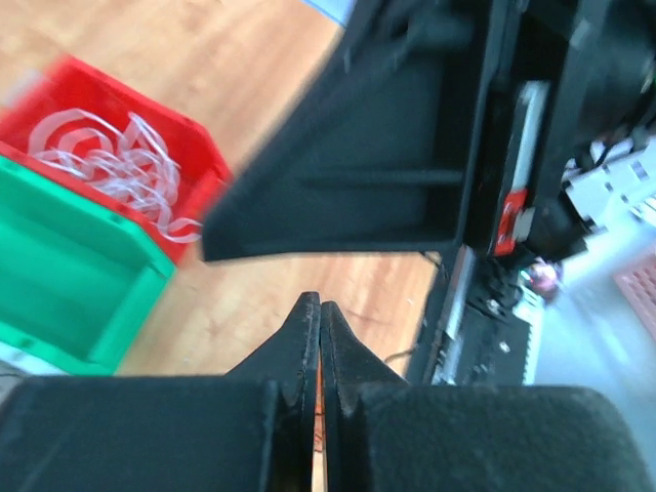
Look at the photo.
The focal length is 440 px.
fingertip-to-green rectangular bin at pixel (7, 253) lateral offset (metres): 0.286 left
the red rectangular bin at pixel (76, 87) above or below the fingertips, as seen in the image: above
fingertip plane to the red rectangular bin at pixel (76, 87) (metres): 0.297
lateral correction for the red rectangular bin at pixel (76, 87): left
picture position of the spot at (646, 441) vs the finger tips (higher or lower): lower
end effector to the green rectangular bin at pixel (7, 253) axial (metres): 0.165
